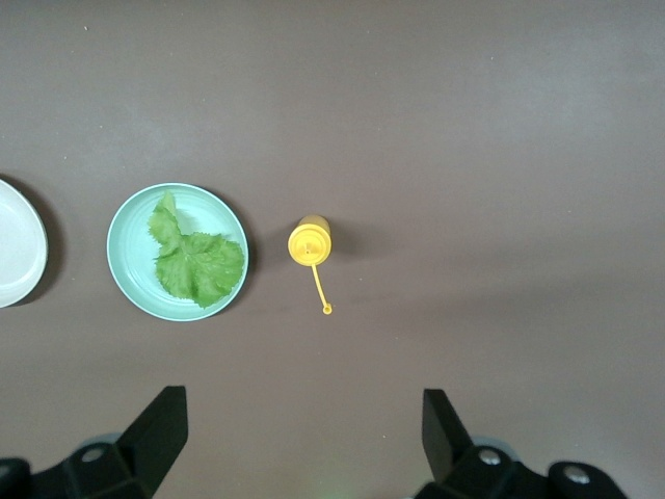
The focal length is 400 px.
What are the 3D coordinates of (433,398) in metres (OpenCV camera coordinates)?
(0.034, 0.051, 0.137)

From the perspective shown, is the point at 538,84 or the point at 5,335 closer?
the point at 538,84

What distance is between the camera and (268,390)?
63.3cm

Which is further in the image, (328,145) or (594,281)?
(594,281)

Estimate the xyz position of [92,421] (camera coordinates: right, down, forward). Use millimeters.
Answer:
(-390, 274, 641)

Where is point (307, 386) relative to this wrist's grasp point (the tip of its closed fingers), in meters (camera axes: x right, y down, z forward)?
(-0.033, 0.153, 0.469)

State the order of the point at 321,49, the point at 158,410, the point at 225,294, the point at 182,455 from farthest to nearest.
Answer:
the point at 182,455 > the point at 225,294 > the point at 321,49 > the point at 158,410

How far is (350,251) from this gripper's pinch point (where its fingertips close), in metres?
0.43

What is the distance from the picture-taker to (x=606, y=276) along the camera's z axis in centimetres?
60.2

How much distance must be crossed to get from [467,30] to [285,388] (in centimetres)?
57.9

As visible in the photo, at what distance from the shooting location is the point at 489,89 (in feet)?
1.80

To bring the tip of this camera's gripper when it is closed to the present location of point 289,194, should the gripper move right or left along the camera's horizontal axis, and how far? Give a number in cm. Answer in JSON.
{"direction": "left", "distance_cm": 5.4}

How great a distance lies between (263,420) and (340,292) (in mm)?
247

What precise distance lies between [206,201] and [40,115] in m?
0.26

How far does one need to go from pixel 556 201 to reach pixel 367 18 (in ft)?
1.21

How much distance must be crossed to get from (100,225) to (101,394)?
0.27 meters

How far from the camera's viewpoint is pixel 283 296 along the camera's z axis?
60.3cm

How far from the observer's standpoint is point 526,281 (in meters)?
0.60

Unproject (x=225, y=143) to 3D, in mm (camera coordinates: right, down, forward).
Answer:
(-152, -149, 558)

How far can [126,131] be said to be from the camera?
0.55 metres

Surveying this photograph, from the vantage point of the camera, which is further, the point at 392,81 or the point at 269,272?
the point at 269,272

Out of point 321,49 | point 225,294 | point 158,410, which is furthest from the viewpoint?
point 225,294

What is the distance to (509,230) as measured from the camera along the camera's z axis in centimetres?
58.7

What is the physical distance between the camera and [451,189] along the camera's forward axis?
0.57 meters

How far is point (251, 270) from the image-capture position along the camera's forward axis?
0.59 m

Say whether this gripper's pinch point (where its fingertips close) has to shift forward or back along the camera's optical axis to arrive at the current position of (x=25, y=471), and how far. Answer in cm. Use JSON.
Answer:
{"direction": "back", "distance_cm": 6.0}

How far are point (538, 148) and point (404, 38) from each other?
24.0 centimetres
